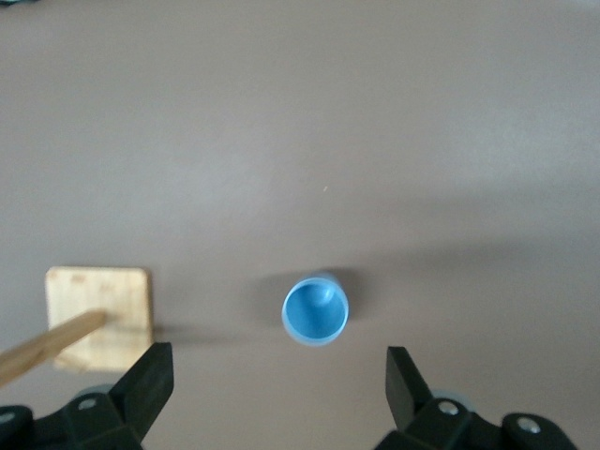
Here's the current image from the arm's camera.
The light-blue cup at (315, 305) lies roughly 379 mm from the fingertips.
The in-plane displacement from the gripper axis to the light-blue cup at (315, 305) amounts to 28 mm to the right and 83 mm down.
